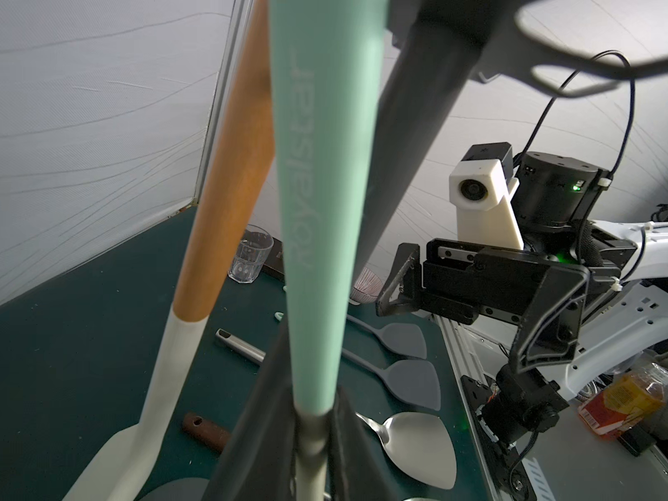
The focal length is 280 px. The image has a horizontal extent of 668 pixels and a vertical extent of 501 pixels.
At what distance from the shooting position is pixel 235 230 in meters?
0.078

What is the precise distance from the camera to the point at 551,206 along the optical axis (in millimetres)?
274

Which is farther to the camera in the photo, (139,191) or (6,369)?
(139,191)

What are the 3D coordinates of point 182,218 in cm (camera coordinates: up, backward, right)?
(7.1, -63.3, -35.8)

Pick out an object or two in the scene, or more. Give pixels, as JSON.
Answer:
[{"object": "orange handle", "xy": [228, 195]}]

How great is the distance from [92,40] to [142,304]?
13.16 inches

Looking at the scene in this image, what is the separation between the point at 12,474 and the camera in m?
0.232

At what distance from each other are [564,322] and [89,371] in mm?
480

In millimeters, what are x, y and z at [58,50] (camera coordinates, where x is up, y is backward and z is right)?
(207, -279, -305)

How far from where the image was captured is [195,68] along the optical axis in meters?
0.508

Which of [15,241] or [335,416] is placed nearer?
[335,416]

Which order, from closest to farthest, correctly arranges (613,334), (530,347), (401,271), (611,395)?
(530,347) → (401,271) → (613,334) → (611,395)

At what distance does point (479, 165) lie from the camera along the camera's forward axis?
0.220m

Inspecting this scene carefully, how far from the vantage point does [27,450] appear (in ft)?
0.811

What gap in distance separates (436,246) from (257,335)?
32.9 centimetres

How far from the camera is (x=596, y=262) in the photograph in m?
0.280

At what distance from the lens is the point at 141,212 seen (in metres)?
0.542

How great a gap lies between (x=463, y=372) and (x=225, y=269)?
0.691m
